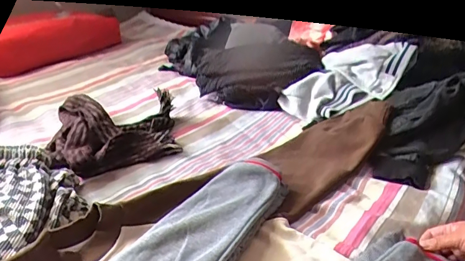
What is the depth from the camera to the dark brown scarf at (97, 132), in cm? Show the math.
Edge pixels: (45, 147), (175, 122)
Real size across the line of sight ≈ 28.5 cm
Apparent size = √((175 - 45)² + (147 - 122)²) = 132 px
Focal length ≈ 400 px
Depth = focal length · real size / apparent size = 400 · 28.5 / 132 = 86.4 cm
